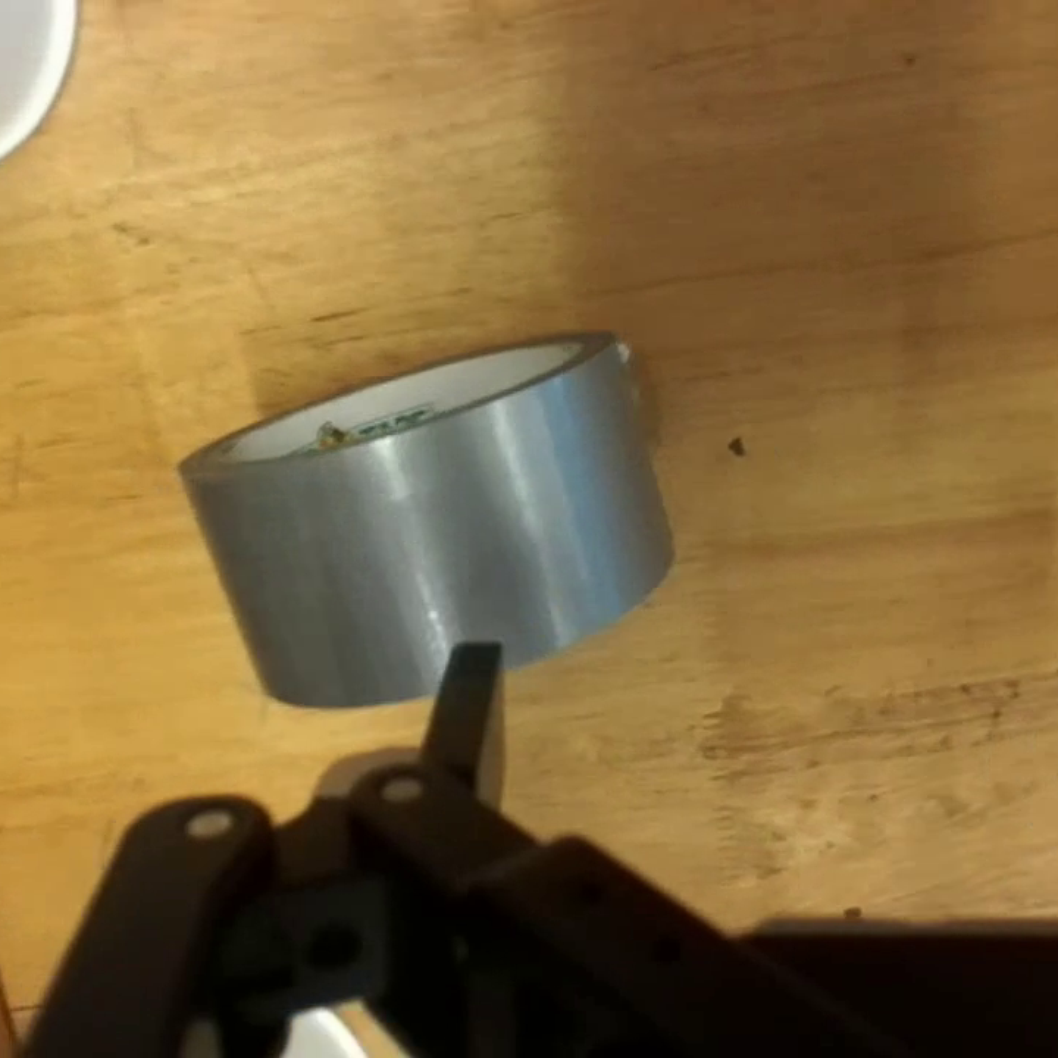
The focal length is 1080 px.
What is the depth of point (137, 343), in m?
0.265
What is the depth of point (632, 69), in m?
0.245
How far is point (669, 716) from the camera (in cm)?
29.4
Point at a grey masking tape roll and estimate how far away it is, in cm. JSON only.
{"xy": [441, 553], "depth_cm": 19.8}
